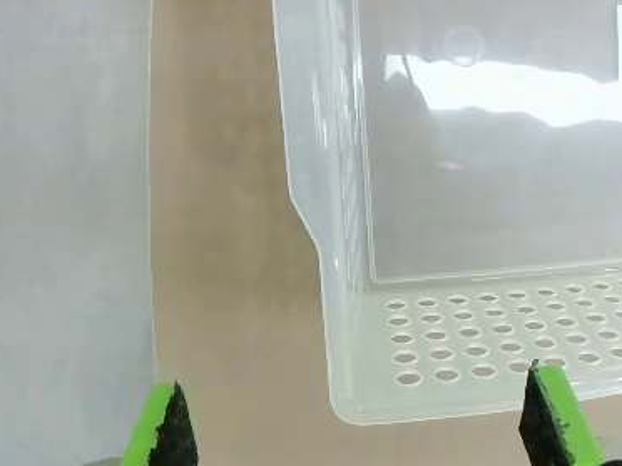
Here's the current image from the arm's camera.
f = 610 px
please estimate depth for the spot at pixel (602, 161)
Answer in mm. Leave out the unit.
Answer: 223
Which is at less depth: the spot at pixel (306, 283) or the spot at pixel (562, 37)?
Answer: spot at pixel (562, 37)
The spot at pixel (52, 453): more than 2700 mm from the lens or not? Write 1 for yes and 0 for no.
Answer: 0
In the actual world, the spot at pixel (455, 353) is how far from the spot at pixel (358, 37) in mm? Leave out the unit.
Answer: 117
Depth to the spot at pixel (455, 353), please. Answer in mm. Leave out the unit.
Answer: 195
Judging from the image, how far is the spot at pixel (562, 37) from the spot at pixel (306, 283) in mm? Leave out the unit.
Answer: 140
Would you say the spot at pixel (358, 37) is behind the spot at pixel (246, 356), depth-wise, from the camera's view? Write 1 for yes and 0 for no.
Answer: 0
